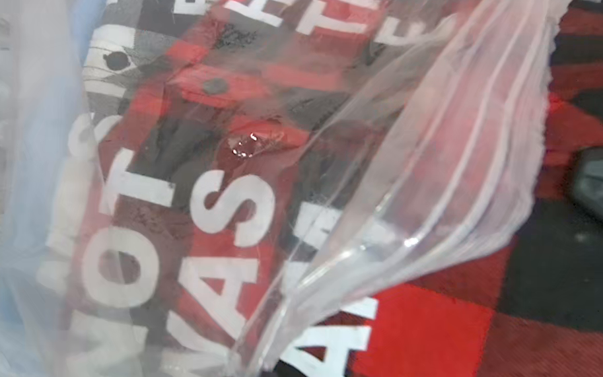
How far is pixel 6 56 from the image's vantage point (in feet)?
0.882

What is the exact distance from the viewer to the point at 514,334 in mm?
149

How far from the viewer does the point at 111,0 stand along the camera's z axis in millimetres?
276

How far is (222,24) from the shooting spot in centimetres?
25.4

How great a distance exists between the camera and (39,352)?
0.223 meters

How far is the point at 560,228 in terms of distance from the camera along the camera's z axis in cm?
14.5

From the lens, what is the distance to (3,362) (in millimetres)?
222
